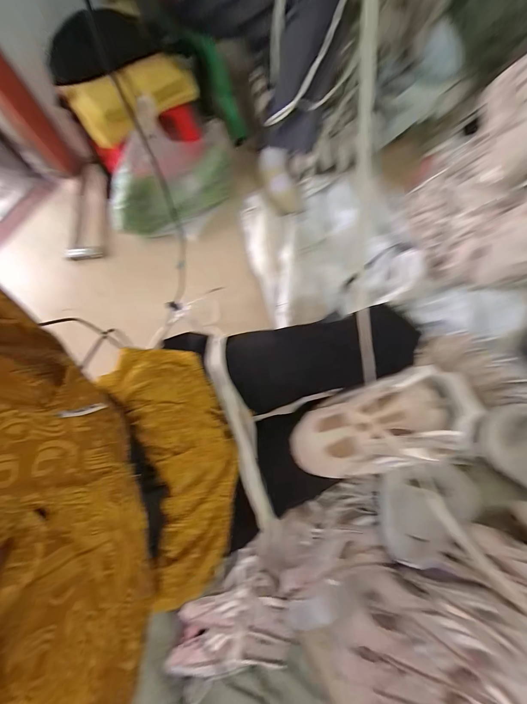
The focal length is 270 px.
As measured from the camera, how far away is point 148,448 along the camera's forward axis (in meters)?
0.313

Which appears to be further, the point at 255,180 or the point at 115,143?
the point at 255,180

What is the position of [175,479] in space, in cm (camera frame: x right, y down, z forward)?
(-10.2, 14.8, 31.2)

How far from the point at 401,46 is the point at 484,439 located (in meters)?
1.056

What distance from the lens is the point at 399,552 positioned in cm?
49.2

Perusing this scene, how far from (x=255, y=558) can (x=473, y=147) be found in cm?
114.5

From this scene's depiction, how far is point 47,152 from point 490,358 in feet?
4.945

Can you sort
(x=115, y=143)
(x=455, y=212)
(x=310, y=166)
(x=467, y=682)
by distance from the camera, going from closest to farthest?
(x=467, y=682) < (x=455, y=212) < (x=115, y=143) < (x=310, y=166)

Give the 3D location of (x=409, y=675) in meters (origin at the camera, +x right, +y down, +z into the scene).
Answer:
(0.212, 0.469, 0.390)

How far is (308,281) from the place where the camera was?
77.5cm

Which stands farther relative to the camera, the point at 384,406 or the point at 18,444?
the point at 384,406

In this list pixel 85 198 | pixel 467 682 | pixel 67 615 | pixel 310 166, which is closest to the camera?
pixel 67 615

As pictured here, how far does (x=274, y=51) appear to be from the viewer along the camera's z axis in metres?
0.692

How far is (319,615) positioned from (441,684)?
23.1 cm

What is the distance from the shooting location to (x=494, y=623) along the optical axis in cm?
38.5

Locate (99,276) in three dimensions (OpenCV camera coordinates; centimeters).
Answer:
(-53.0, -24.4, 86.7)

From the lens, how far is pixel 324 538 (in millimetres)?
544

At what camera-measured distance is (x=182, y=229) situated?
0.857 m

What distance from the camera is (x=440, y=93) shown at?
0.903 meters

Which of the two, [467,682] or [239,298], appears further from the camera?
[239,298]

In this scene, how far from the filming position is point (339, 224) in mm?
820

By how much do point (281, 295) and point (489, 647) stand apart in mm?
700

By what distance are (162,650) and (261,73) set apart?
1473 mm
